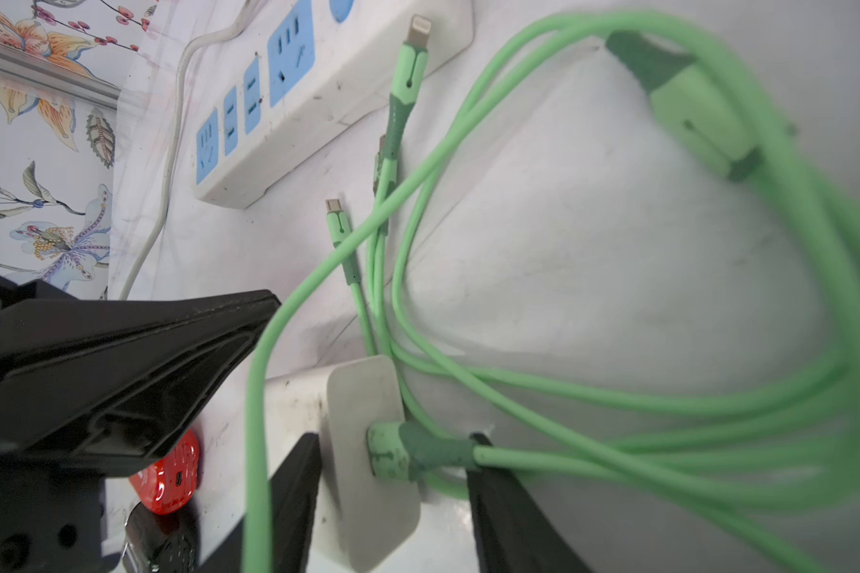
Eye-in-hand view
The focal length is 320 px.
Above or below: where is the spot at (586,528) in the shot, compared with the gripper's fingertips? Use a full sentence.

The spot at (586,528) appears below the gripper's fingertips in the shot.

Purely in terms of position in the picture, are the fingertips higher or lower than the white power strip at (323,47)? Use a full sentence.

In the picture, the fingertips appear lower than the white power strip at (323,47).

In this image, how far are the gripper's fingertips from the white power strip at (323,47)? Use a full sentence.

Measured at the fingertips, my distance to the white power strip at (323,47) is 13.6 centimetres.

